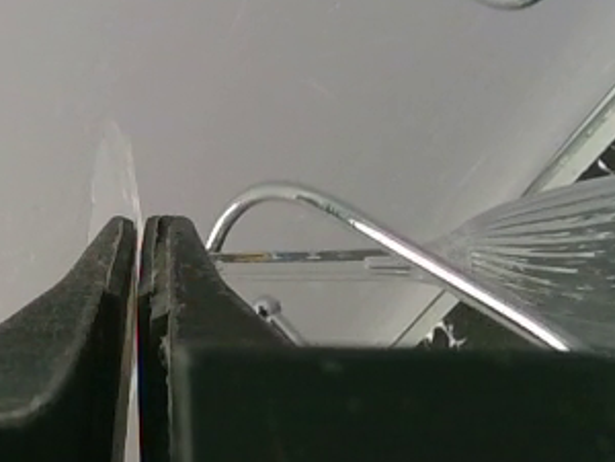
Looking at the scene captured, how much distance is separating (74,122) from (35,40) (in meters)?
0.06

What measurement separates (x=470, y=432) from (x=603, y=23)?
49.9cm

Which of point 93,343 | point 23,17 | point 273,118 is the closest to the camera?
point 93,343

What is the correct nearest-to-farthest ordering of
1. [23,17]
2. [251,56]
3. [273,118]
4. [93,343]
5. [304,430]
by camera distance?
[304,430], [93,343], [23,17], [251,56], [273,118]

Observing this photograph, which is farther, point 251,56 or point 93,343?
point 251,56

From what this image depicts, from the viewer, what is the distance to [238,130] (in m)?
0.47

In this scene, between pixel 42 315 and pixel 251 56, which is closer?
pixel 42 315

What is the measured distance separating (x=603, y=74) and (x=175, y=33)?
0.27 metres

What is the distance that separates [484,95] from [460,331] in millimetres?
170

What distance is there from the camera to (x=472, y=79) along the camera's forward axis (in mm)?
488

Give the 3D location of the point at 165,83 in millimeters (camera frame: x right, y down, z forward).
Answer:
(-77, -80, 426)

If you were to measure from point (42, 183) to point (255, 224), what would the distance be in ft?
0.47

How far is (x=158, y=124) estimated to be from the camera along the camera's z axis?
444 millimetres

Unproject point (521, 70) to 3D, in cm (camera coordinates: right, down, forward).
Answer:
(12.6, -9.6, 49.5)

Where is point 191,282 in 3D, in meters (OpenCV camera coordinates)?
(-0.015, 0.007, 0.107)

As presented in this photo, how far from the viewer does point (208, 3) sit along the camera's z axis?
399 mm

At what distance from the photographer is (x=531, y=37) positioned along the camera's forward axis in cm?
47.9

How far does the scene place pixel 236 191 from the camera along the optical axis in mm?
500

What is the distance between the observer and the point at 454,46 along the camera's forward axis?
0.47 m

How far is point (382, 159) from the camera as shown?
515 mm

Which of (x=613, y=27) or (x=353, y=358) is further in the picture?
(x=613, y=27)

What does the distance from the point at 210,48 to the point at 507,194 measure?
245mm

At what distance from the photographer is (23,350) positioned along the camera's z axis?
0.08 metres
